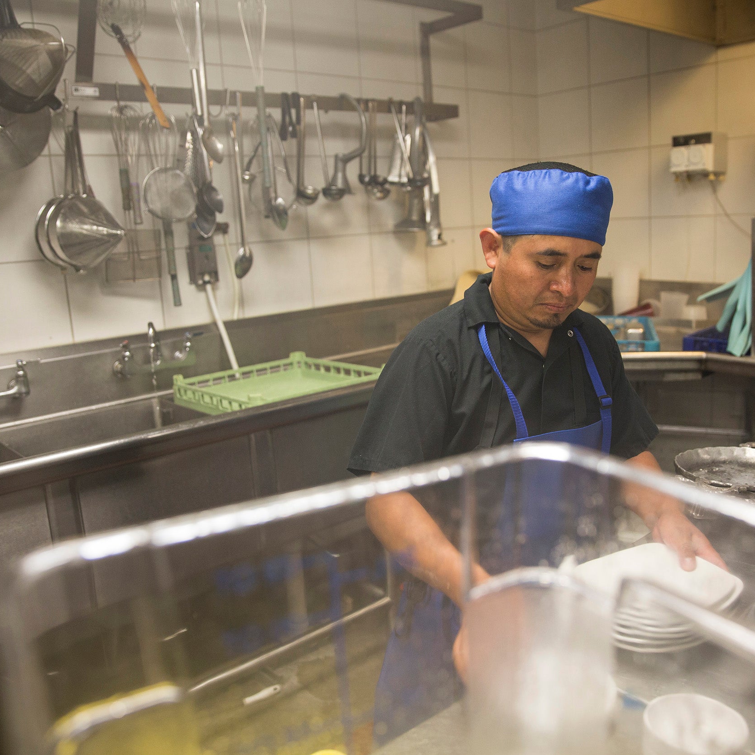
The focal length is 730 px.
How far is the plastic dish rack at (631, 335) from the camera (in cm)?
268.0
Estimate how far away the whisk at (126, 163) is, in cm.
225.0
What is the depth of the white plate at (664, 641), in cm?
49.1
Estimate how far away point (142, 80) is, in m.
2.111
